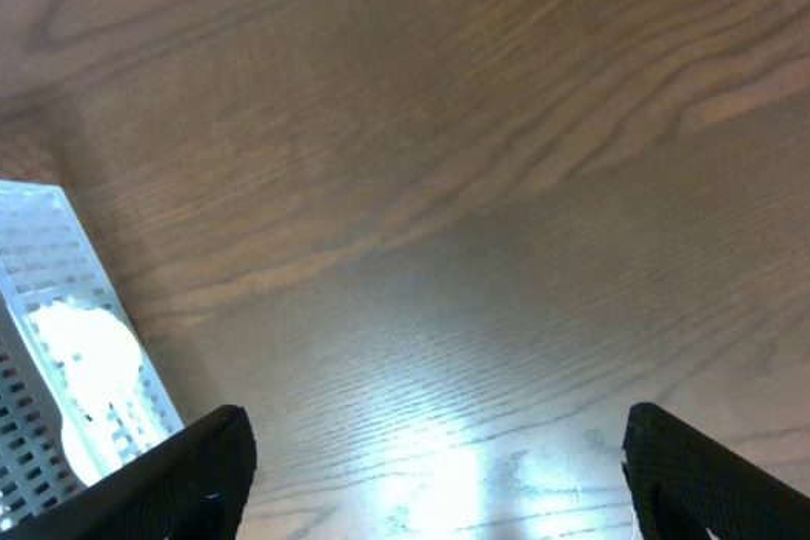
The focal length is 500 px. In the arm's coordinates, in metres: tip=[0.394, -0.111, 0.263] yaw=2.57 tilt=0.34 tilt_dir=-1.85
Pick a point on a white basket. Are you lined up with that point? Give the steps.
White basket: at (22, 276)
Where the gripper would land: (469, 270)
Error right in the image: about -0.287 m
Error up in the image: about 0.001 m
Image right, in the arm's axes = (cos(yaw), sin(yaw)) = (cos(2.57), sin(2.57)) = (-0.841, 0.541)
Image up, in the arm's axes = (-sin(yaw), cos(yaw)) = (-0.541, -0.841)
Move = error right * image right + error up * image up = -0.287 * (-0.841, 0.541) + 0.001 * (-0.541, -0.841) = (0.241, -0.156) m
Target = tip + move = (0.394, -0.111) + (0.241, -0.156) = (0.635, -0.267) m
Distance to move = sqrt(0.241^2 + (-0.156)^2) = 0.287 m
Lined up (within 0.02 m)? 0.287 >= 0.02, so no
